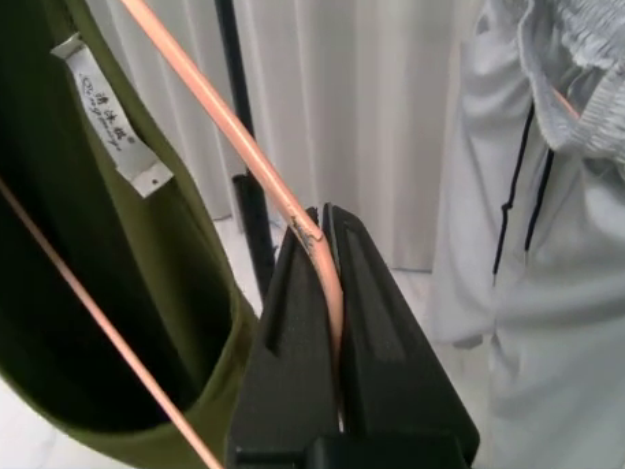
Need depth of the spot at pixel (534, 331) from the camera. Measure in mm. Estimated at 471 mm.
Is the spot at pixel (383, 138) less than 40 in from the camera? no
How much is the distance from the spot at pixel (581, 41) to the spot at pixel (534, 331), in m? I'd say 0.278 m.
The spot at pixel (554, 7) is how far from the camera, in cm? The camera is 40.5 cm from the spot at pixel (554, 7).
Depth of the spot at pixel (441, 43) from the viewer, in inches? Looks like 40.8 in.
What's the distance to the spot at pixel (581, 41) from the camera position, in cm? About 37.1 cm.
